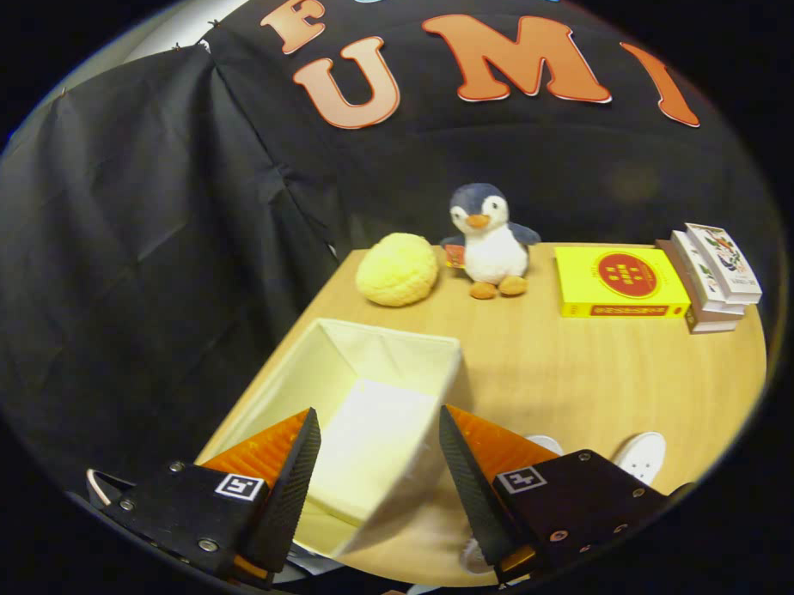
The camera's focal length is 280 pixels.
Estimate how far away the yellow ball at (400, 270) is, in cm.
53.8
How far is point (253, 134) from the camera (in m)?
0.775
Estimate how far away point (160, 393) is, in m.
0.590
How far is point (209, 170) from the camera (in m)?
0.733
